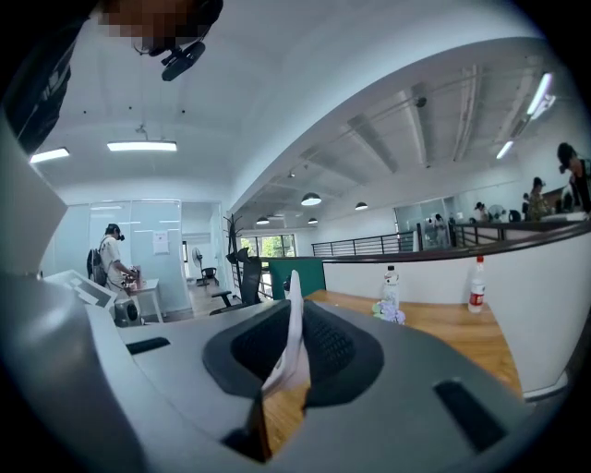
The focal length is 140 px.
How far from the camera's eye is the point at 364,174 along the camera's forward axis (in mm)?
4503

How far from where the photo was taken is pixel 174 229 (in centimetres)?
252.8

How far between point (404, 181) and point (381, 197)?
3.282 ft

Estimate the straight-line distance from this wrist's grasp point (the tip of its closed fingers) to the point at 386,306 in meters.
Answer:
0.548

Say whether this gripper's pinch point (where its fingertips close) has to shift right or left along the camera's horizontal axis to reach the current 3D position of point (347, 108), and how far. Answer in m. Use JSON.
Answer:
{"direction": "right", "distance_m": 0.403}

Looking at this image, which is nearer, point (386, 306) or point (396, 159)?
point (386, 306)

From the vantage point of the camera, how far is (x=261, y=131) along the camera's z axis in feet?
5.810

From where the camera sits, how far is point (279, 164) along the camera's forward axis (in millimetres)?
1626

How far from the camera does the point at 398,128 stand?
2399 millimetres

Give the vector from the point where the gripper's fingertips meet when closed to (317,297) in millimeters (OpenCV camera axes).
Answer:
(138, 361, 752)

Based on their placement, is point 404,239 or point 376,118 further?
point 404,239

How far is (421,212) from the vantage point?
3.937 m

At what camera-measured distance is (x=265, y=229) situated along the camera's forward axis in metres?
5.778

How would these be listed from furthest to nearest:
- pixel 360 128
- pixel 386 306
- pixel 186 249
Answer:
pixel 186 249 → pixel 360 128 → pixel 386 306

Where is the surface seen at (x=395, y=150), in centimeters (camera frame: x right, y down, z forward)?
(285.5, -242.0, 319.3)

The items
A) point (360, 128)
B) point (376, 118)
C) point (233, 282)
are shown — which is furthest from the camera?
point (233, 282)

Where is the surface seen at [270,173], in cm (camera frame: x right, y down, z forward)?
(-36.8, -82.5, 180.1)

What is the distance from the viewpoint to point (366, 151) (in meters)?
3.301

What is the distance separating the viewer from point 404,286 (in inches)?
22.51

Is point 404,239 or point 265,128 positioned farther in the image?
point 404,239

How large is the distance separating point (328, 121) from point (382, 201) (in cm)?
483.1

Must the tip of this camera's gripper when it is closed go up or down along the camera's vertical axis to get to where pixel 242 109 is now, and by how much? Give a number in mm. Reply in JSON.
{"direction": "up", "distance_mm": 2223}

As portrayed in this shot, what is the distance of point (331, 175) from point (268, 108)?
3291 millimetres

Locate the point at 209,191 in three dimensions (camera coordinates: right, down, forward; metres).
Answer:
(-2.079, -0.992, 2.916)

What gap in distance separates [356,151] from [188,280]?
6728mm

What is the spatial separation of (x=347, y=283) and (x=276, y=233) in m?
5.310

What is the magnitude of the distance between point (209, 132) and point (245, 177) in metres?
1.291
